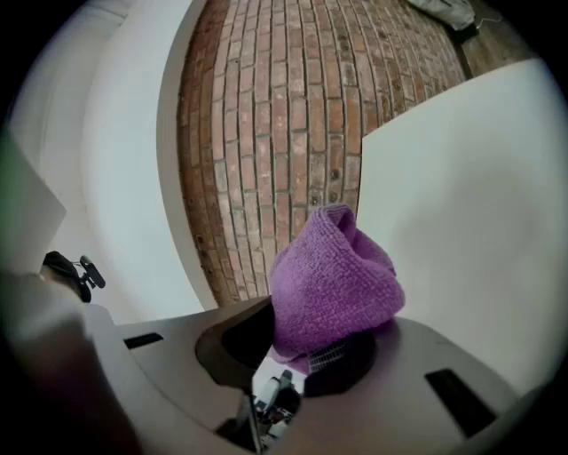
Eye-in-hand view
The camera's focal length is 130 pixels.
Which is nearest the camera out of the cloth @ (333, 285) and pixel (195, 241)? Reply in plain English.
In this photo, of the cloth @ (333, 285) and pixel (195, 241), the one closer to the camera is the cloth @ (333, 285).
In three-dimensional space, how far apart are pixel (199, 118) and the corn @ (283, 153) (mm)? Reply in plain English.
This photo doesn't show any corn.
